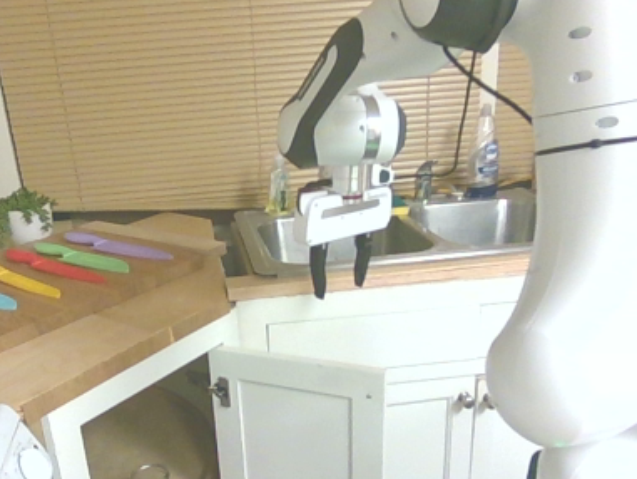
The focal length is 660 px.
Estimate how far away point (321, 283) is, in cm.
108.6
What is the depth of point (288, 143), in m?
0.909
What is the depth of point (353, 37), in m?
0.743
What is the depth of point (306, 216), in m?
1.012
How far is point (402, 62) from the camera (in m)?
0.728
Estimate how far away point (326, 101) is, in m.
0.816
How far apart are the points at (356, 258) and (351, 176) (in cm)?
17.0
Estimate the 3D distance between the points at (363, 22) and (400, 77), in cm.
7.4
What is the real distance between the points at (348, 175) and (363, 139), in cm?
11.3
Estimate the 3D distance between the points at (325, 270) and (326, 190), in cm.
13.0
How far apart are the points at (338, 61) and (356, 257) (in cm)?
43.3
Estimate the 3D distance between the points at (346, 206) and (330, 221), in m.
0.043
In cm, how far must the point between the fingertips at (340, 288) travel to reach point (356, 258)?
6.0
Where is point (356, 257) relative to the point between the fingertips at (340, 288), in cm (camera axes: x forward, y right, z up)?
0.7, 3.0, 5.5
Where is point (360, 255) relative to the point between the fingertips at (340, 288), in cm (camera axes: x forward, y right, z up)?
0.0, 3.4, 5.7
